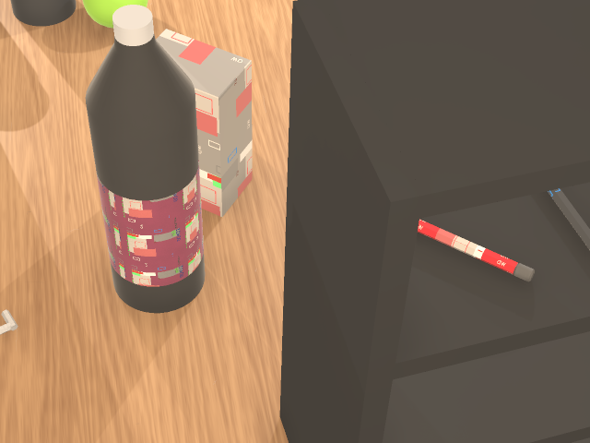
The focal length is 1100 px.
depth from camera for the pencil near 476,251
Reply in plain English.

Somewhere near 68.7cm.

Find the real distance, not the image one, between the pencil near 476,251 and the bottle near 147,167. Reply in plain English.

Just about 31.3cm.

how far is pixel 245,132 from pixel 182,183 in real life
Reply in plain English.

Estimated: 17.9cm.

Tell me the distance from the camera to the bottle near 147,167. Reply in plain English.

About 88.9cm from the camera.

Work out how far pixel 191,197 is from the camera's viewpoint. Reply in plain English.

About 94.6cm.

